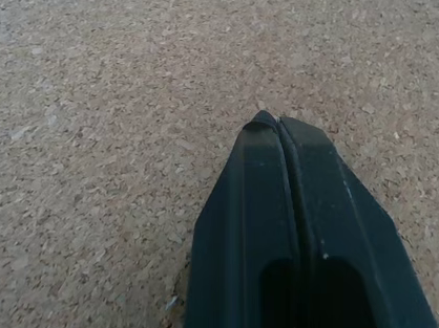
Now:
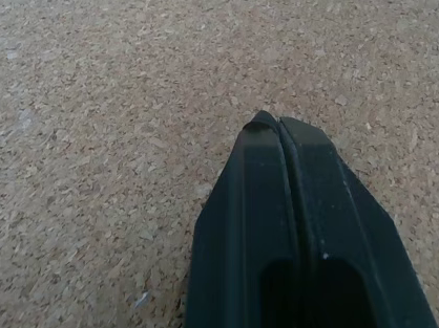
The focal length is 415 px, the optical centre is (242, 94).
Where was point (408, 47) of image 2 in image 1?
[434, 57]
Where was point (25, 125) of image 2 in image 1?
[51, 121]
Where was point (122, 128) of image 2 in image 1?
[148, 128]
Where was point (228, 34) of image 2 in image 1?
[253, 37]
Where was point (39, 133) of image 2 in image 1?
[65, 130]
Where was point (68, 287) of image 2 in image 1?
[97, 288]
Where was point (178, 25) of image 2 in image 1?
[202, 26]
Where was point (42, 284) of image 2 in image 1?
[70, 283]
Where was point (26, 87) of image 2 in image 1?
[51, 83]
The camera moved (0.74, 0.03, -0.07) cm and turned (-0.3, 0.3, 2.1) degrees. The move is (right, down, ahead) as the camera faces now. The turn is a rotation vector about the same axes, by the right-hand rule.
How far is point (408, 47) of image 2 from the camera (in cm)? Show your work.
Same point in image 1: (434, 57)
Lens distortion: small
Corrected for the turn = (434, 57) rotated by (0.3, -0.3, -2.1) degrees = (430, 48)
Shift in x = 430 − 408 = 22 px
Pixels from centre = 430 − 242 = 188 px
Depth = (focal length × move right − pixels from centre × move ahead) ÷ shift = (415 × 0.74 − 188 × (-0.07)) ÷ 22 = (307.1 − (-13.16)) ÷ 22 = 320.26 ÷ 22 = 14.6 cm
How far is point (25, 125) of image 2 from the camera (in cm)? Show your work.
Same point in image 1: (51, 121)
Lens distortion: small
Corrected for the turn = (51, 121) rotated by (0.3, -0.3, -2.1) degrees = (50, 126)
Shift in x = 50 − 25 = 25 px
Pixels from centre = 50 − 242 = -192 px
Depth = (focal length × move right − pixels from centre × move ahead) ÷ shift = (415 × 0.74 − (-192) × (-0.07)) ÷ 25 = (307.1 − 13.44) ÷ 25 = 293.66 ÷ 25 = 11.7 cm
